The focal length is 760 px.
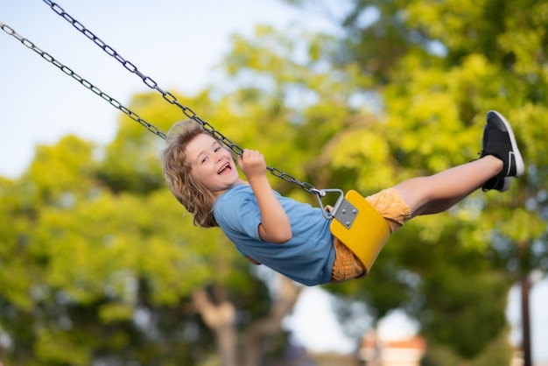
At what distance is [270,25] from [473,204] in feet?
23.4

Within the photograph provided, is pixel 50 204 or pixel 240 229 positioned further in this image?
pixel 50 204

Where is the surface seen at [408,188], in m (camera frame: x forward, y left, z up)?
(3.75, -0.66, -0.03)

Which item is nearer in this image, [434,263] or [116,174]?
[434,263]

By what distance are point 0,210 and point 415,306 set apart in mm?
14030

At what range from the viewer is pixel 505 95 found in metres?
11.3

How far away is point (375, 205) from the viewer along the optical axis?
3.79 meters

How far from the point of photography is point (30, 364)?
2236 cm

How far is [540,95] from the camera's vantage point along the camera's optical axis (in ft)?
36.4

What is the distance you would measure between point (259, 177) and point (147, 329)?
72.0 ft

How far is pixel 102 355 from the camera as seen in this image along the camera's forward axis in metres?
24.4

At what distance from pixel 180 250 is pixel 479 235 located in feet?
34.0

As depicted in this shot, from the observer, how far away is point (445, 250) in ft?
50.5

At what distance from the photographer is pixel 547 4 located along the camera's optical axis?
10719 millimetres

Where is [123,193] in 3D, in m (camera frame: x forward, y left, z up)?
(22.73, 4.47, -0.30)

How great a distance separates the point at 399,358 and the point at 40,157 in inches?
812

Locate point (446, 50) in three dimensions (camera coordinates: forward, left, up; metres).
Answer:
(12.82, -2.90, 2.23)

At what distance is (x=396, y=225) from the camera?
3.84 meters

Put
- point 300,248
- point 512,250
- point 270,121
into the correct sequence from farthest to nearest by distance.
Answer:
point 270,121 → point 512,250 → point 300,248

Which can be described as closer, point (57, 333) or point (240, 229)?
point (240, 229)

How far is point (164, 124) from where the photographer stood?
1969 centimetres

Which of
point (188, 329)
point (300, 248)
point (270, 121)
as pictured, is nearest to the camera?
point (300, 248)

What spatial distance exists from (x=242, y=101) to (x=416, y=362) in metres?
20.6
